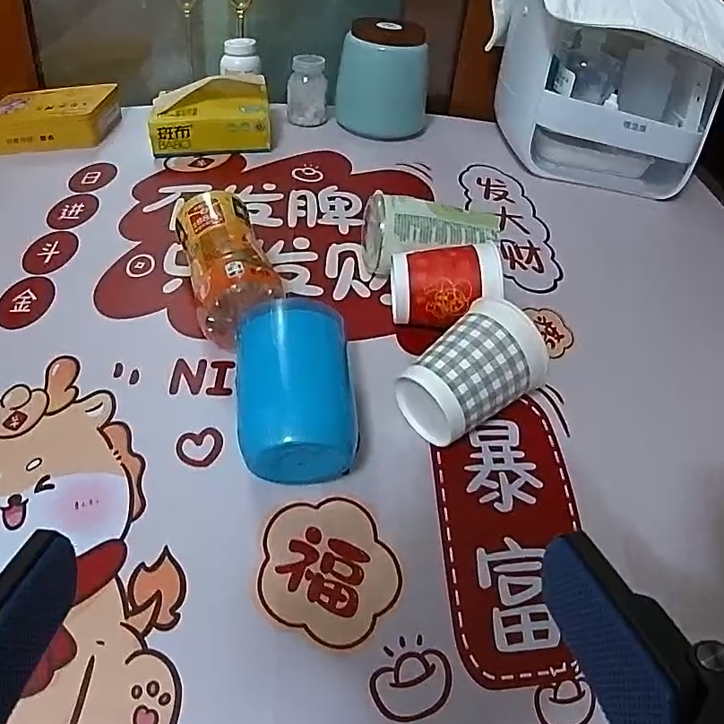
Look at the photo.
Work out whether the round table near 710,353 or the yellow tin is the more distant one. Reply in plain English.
Between the round table and the yellow tin, the more distant from the lens is the yellow tin.
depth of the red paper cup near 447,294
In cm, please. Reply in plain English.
The picture puts the red paper cup near 447,294 at a depth of 37.3 cm.
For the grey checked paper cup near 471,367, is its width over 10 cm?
no
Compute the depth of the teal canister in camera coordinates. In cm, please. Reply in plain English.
Measured from the camera, the teal canister is 55.1 cm away.
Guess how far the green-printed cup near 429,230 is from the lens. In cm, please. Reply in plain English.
From the viewpoint of this photo, the green-printed cup near 429,230 is 40.7 cm away.
